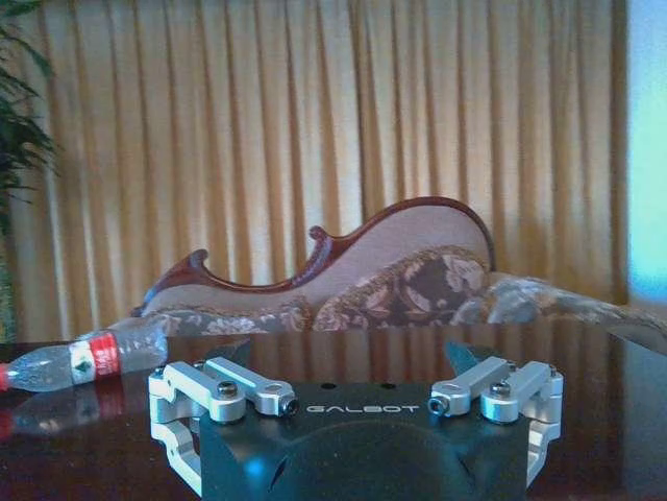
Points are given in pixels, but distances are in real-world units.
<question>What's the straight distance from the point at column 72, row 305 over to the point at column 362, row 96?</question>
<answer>The point at column 72, row 305 and the point at column 362, row 96 sit about 2.15 m from each other.</answer>
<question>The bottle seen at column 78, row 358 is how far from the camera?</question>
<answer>Along the camera's viewing axis, the bottle seen at column 78, row 358 is 0.51 m out.</answer>
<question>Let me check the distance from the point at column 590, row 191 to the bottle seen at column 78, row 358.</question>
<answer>The bottle seen at column 78, row 358 lies at a distance from the point at column 590, row 191 of about 2.70 m.</answer>
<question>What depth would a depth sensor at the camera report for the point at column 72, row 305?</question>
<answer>The distance from the camera to the point at column 72, row 305 is 2.47 m.</answer>
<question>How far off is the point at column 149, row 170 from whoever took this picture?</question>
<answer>Measured from the camera, the point at column 149, row 170 is 2.42 m away.</answer>
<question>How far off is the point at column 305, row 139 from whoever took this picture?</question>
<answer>In this image, the depth of the point at column 305, row 139 is roughly 2.38 m.</answer>
